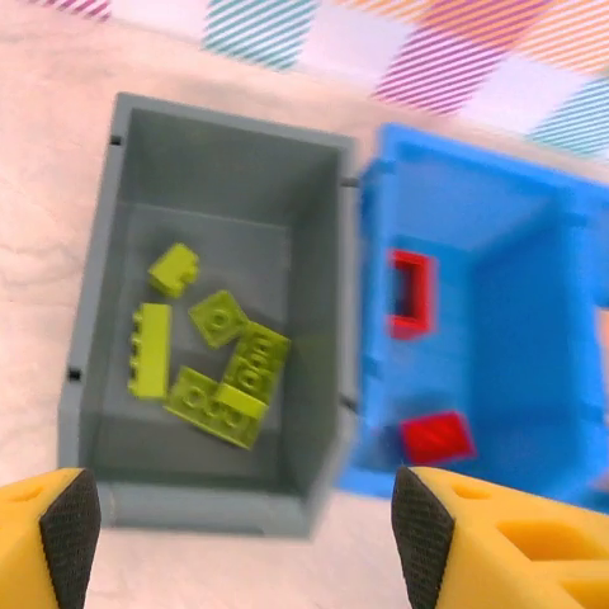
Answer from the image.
(1) With the gripper at the image centre, which of its sides is more likely to bump the small lime green brick @ (174,272), left or right? Format: JSON
Solution: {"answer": "left"}
(2) In Hebrew reading order, which of the red block @ (435,438) or the small lime green brick @ (174,272) would be read last? Format: JSON
Solution: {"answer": "the small lime green brick"}
(3) In a y-up frame laid over the photo, is the y component of the offset vector from the red block @ (435,438) toward the small lime green brick @ (174,272) positive or negative? Format: JSON
Solution: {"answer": "positive"}
